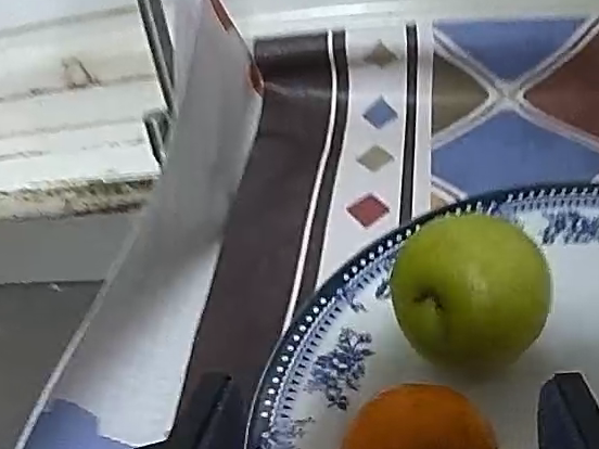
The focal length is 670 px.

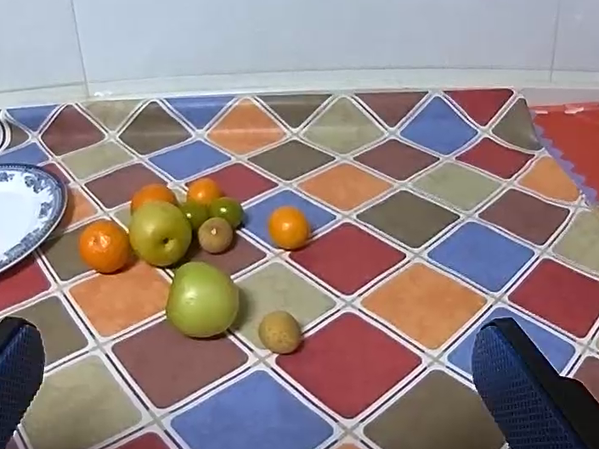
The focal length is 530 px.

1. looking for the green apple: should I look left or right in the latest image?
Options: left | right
left
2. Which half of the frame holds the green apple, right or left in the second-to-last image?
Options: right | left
right
